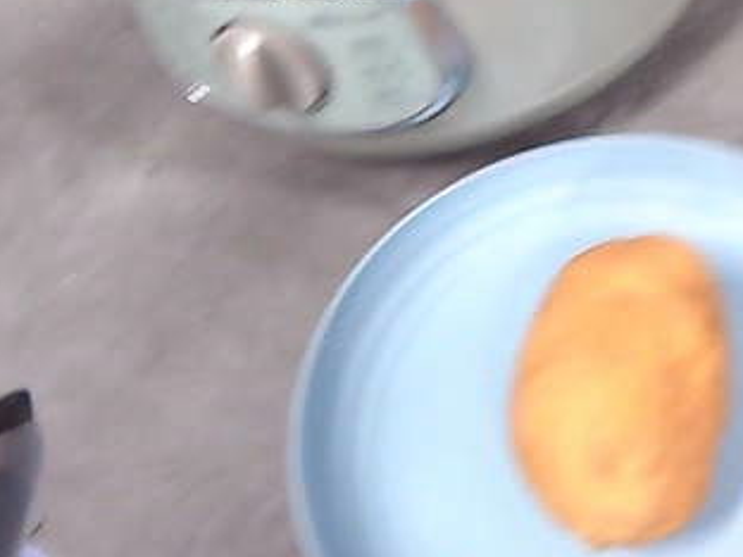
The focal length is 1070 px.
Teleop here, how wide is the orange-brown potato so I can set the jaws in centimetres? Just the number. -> 5.8
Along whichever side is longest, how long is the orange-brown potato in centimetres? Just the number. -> 8.6
